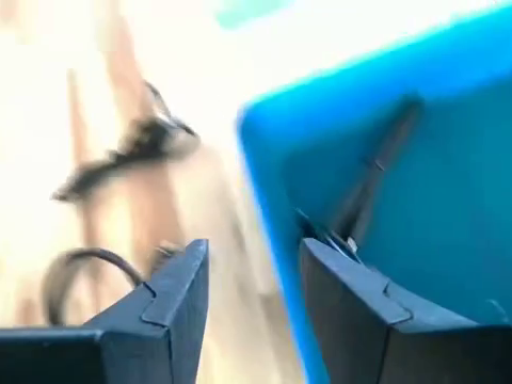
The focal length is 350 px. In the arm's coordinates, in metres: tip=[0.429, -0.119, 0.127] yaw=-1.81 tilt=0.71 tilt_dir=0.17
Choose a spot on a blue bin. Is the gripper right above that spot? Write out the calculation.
Blue bin: pixel (476, 213)
Going straight down, the gripper lands at: (291, 266)
Gap right in the picture ≈ 0.105 m
Gap up in the picture ≈ 0.034 m
Picture right, in the arm's axes = (cos(yaw), sin(yaw)) = (cos(-1.81), sin(-1.81)) = (-0.237, -0.972)
Picture up, in the arm's axes = (-sin(yaw), cos(yaw)) = (0.972, -0.237)
Move = gap right × picture right + gap up × picture up = 0.105 × (-0.237, -0.972) + 0.034 × (0.972, -0.237) = (0.008, -0.110) m
Goal = tip + move = (0.429, -0.119) + (0.008, -0.110) = (0.437, -0.229) m
Length of the move = √(0.008² + (-0.110)²) = 0.110 m
Lined up (within 0.02 m)? 0.110 ≥ 0.02, so no
